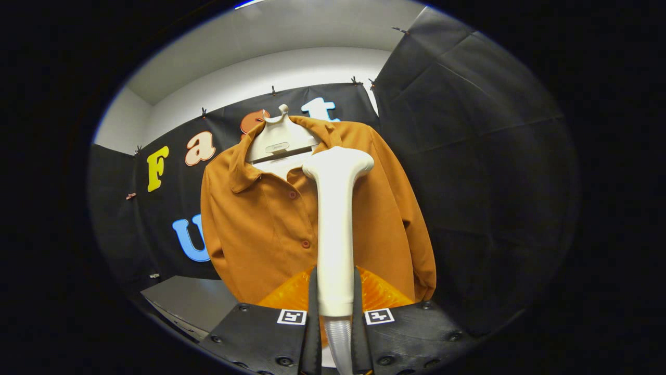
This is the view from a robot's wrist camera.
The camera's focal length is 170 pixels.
Question: I need to know which is nearer the camera, pixel (369, 125) or the shirt at (260, 224). Tell me briefly.
Answer: The shirt at (260, 224), by the look of it.

Question: Relative to the steamer at (335, 229), how far back does pixel (258, 128) sit? Tell me briefly.
Answer: It's 194 mm deeper.

Question: Checking: how far is pixel (401, 272) from my camera right now? Tell me briefly.
Answer: 279 mm, roughly.

Question: What is the direct line distance between the shirt at (260, 224) and the steamer at (335, 229)? Tell me briefly.
Answer: I get 200 mm.

Question: What is the depth value of pixel (344, 197)? Tell me briefly.
Answer: Roughly 152 mm.

Question: Work out whether pixel (397, 237) or pixel (345, 126) is the more distant one. Tell me briefly.
Answer: Pixel (345, 126), by depth.

